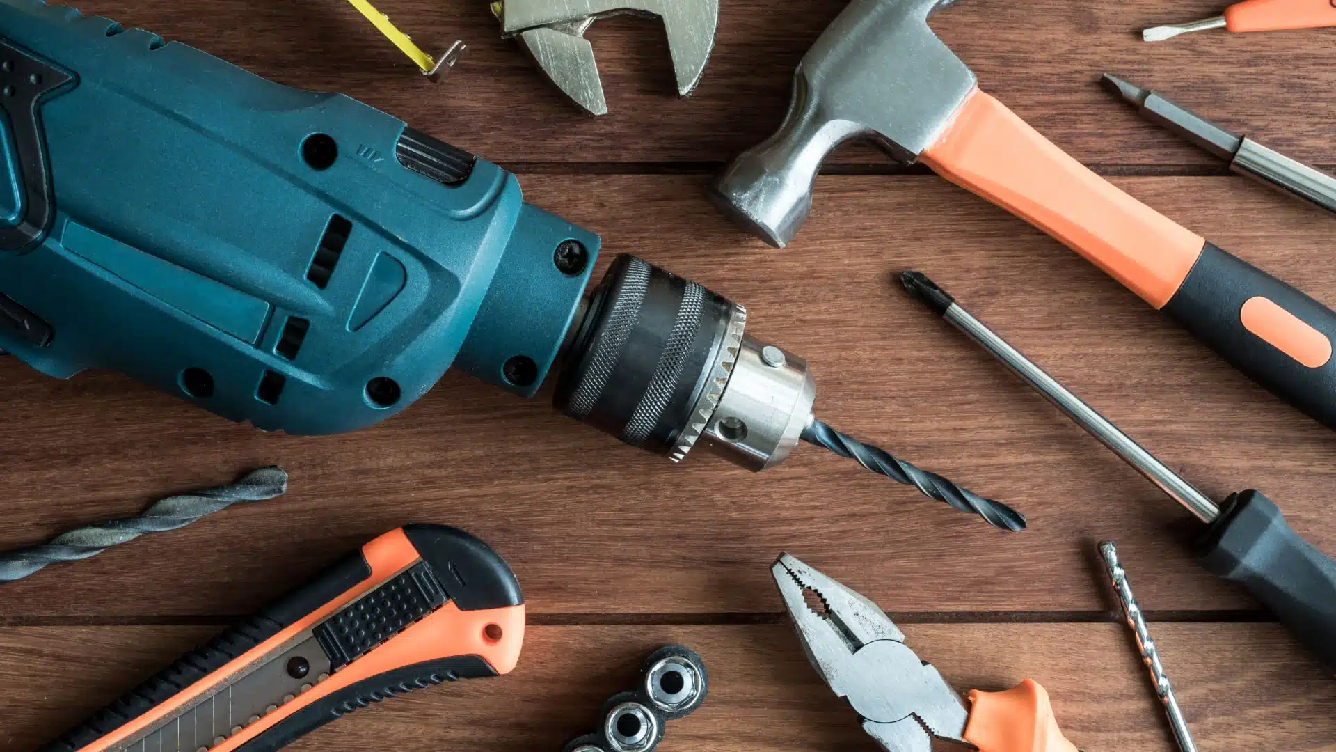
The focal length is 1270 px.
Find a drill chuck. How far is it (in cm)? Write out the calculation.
Pixel: (682, 371)
Opposite edges: (580, 325), (804, 425)
Apparent span = sqrt((804 - 580)^2 + (425 - 325)^2) = 245 px
True span: about 6.2 cm
Distance = focal length * true span / apparent span = 1270 * 6.2 / 245 = 32.1 cm
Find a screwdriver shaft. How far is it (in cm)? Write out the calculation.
Pixel: (1064, 397)
Opposite edges: (903, 274), (1213, 518)
Apparent span = sqrt((1213 - 903)^2 + (518 - 274)^2) = 395 px
True span: about 10.7 cm
Distance = focal length * true span / apparent span = 1270 * 10.7 / 395 = 34.4 cm
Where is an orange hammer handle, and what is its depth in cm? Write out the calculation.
Pixel: (1062, 197)
Opposite edges: (950, 129), (1186, 273)
Apparent span = sqrt((1186 - 950)^2 + (273 - 129)^2) = 276 px
True span: about 7.3 cm
Distance = focal length * true span / apparent span = 1270 * 7.3 / 276 = 33.6 cm
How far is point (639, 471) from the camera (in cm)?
36.1
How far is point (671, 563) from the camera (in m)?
0.36
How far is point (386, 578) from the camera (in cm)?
34.7
